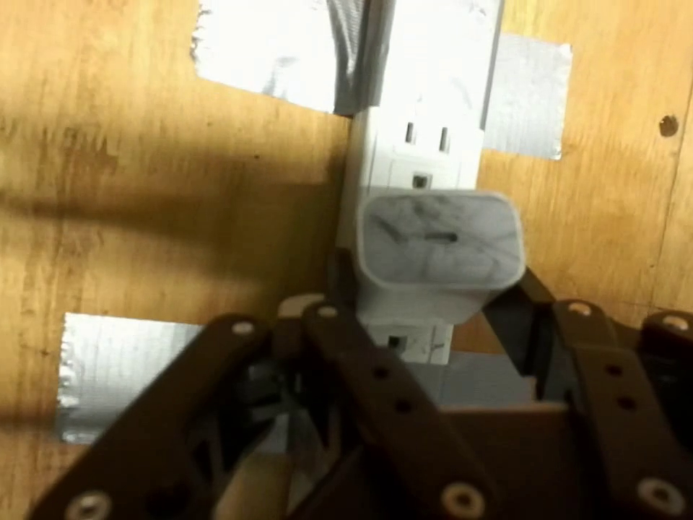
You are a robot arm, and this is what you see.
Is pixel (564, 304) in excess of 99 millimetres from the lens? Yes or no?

Yes

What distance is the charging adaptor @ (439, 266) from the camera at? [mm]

141 millimetres

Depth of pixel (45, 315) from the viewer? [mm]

185 millimetres

